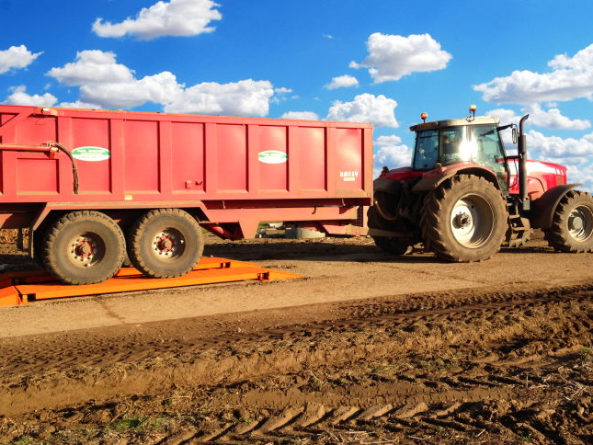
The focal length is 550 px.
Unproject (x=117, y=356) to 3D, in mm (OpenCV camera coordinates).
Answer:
(-1530, 1140, 4666)

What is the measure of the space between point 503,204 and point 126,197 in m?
6.69

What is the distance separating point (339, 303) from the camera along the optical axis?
679 cm

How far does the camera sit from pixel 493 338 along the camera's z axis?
518 cm

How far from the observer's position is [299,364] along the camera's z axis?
446cm

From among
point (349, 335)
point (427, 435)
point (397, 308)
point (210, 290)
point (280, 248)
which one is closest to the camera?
point (427, 435)

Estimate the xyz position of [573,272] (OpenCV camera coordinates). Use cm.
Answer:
(437, 79, 876)

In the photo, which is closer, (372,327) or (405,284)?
(372,327)

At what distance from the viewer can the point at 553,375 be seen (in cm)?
390

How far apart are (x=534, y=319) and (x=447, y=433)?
3.15 meters

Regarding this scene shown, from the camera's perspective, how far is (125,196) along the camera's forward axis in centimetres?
802

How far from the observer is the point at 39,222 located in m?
7.46

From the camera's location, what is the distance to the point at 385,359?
4491 mm

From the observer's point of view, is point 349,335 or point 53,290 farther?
point 53,290

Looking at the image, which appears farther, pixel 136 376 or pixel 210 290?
pixel 210 290

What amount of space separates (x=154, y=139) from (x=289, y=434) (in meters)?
6.10

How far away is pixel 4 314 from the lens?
6499mm

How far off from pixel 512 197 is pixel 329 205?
3949 mm

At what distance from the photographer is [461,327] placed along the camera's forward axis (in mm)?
5354

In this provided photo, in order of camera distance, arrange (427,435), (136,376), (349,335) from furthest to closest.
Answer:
(349,335)
(136,376)
(427,435)

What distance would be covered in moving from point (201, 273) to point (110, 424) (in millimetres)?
5251

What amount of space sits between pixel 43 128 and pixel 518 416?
22.9ft

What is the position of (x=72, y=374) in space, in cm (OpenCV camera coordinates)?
(-170, 115, 414)
